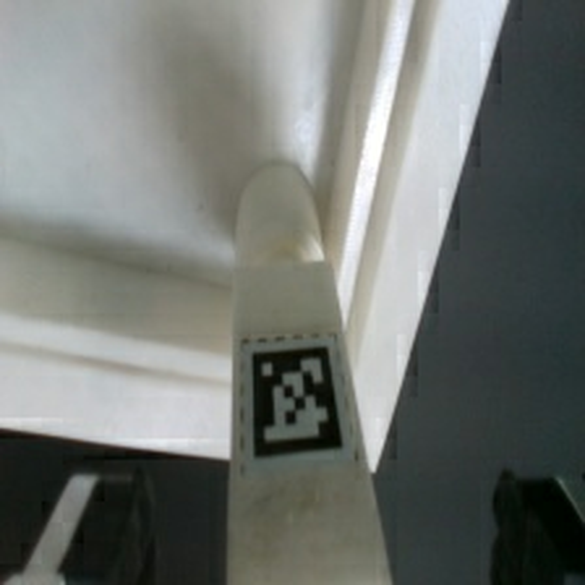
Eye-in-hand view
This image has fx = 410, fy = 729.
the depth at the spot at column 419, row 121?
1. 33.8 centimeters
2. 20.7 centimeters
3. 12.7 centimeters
3
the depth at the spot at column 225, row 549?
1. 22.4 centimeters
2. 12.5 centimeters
1
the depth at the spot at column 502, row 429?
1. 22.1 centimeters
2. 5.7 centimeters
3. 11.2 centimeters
1
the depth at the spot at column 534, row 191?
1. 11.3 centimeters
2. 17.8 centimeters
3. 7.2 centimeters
2
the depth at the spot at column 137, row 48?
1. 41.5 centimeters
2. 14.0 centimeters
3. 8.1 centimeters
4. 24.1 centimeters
2
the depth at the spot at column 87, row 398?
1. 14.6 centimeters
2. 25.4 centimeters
1
